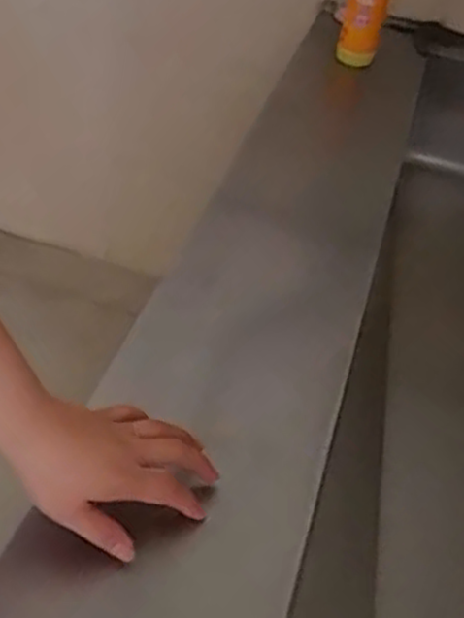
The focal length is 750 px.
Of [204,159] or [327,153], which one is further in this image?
[204,159]

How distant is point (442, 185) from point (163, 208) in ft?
1.754

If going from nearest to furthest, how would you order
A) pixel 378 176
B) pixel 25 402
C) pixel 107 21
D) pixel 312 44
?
1. pixel 25 402
2. pixel 378 176
3. pixel 312 44
4. pixel 107 21

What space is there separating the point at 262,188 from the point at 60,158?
18.21 inches

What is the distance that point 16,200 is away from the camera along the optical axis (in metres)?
1.693

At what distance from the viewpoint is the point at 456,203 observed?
1.400 metres

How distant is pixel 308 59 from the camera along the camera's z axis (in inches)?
50.82

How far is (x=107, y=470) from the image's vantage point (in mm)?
501

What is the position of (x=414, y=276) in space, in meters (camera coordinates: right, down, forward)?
(0.359, -0.066, 1.504)

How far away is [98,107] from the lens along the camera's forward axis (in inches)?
58.54

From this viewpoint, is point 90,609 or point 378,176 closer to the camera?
point 90,609

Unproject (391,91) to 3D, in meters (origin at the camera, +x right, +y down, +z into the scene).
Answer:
(0.252, -0.345, 1.201)

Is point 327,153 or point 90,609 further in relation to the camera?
point 327,153

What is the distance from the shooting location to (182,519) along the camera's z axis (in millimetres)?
564

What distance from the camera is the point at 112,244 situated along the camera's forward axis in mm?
1597

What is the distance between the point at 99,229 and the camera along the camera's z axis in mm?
1594

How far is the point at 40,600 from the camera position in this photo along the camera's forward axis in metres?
0.506

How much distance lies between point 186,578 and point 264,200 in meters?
0.930

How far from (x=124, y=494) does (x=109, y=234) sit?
3.760 ft

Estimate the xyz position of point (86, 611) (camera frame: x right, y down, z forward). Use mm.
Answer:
(-98, 204, 507)

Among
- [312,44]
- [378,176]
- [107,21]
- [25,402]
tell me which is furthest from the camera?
[107,21]

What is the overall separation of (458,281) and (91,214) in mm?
751

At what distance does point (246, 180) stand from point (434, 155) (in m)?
0.334
